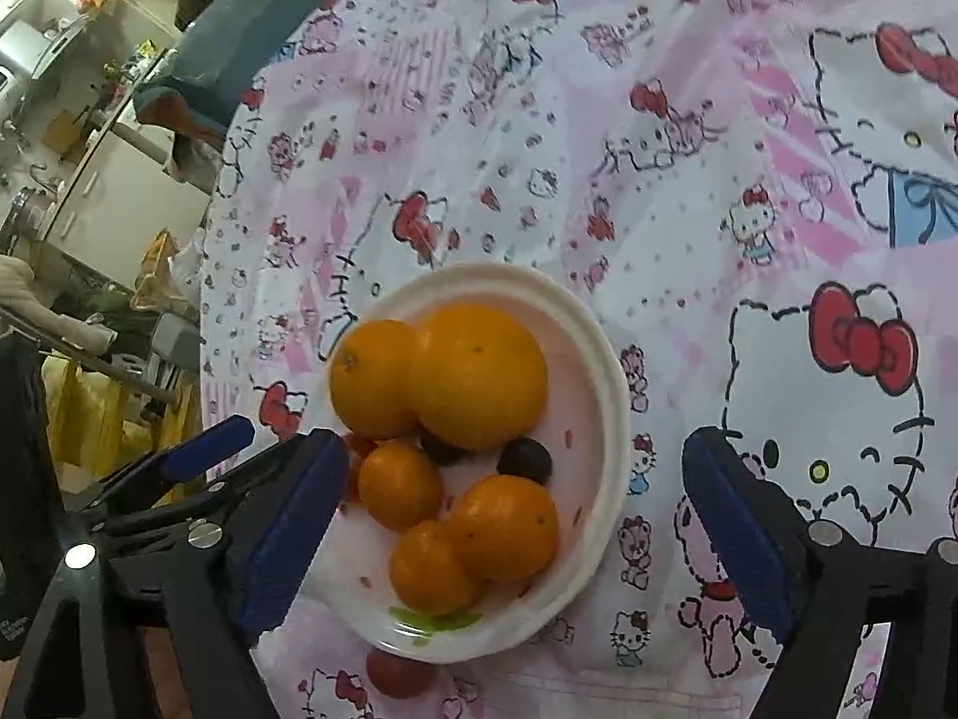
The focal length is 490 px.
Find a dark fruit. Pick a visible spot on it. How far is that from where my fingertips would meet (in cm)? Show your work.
Where the fingertips would meet: pixel (518, 439), depth ≈ 12.9 cm
Dark fruit: pixel (523, 458), depth ≈ 20.2 cm
Forward = object depth - fingertip depth = 20.2 - 12.9 = 7.3 cm
Right of the fingertips ≈ 0.3 cm
Down from the fingertips ≈ 2.9 cm
Distance = sqrt(forward^2 + right^2 + down^2) = sqrt(7.3^2 + 0.3^2 + 2.9^2) = 7.9 cm
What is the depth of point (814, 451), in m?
0.138
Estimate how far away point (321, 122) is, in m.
0.420
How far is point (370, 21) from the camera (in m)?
0.447
